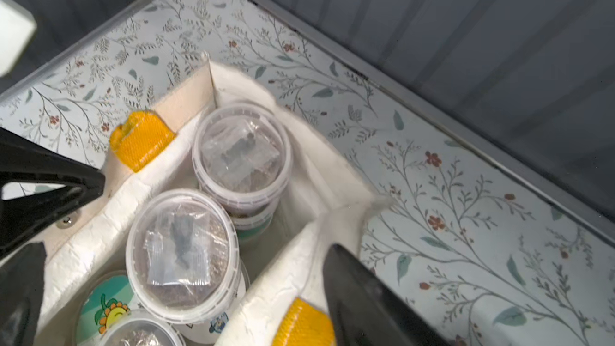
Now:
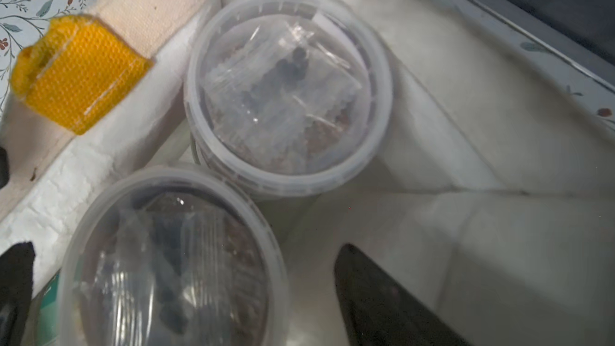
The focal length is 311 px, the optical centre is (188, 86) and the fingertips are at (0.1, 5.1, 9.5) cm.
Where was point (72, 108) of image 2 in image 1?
[135, 157]
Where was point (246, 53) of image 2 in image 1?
[224, 134]
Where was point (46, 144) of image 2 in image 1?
[118, 177]
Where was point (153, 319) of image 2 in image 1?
[173, 263]
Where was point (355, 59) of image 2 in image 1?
[278, 140]
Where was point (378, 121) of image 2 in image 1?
[284, 169]
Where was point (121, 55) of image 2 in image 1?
[162, 130]
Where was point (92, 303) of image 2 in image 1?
[142, 256]
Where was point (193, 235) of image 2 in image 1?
[193, 224]
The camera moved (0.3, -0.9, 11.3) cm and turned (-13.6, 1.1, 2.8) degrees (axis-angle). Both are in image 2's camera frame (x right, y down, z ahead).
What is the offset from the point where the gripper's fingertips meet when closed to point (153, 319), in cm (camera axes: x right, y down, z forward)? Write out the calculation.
Match in image 1: (173, 263)
Lens distortion: small
With the camera's turn undone = (173, 263) rotated by (13.6, -1.1, -2.8) degrees = (175, 176)
Disparity in y = 176 - 319 = -143 px
Pixels from centre = 176 - 86 = 90 px
Depth = (focal length * move down - pixels from centre * move ahead) / disparity = (311 * (-0.9) - 90 * 11.3) / (-143) = (-279.9 - 1017) / (-143) = -1296.9 / (-143) = 9.1 cm
Right of the camera ~ -1.0 cm
Down from the camera ~ 6.4 cm
From the fingertips = (right, down, depth) - fingertips = (-1.0, 6.4, 9.1) - (0.1, 5.1, 9.5) = (-1.1, 1.3, -0.4) cm
Between the fingers? yes
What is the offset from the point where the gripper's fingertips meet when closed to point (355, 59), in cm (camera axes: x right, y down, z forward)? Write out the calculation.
Match in image 1: (278, 140)
Lens distortion: small
With the camera's turn undone = (278, 140) rotated by (13.6, -1.1, -2.8) degrees = (271, 61)
Disparity in x = 271 - 355 = -84 px
Pixels from centre = 271 - 188 = 83 px
Depth = (focal length * move right - pixels from centre * move ahead) / disparity = (311 * 0.3 - 83 * 11.3) / (-84) = (93.3 - 937.9) / (-84) = -844.6 / (-84) = 10.1 cm
Right of the camera = (x - centre x) * depth / focal length = (355 - 188) * 10.1 / 311 = 5.4 cm
Down from the camera = (y - centre y) * depth / focal length = (59 - 86) * 10.1 / 311 = -0.9 cm
From the fingertips = (right, down, depth) - fingertips = (5.4, -0.9, 10.1) - (0.1, 5.1, 9.5) = (5.3, -6.0, 0.6) cm
Between the fingers? no
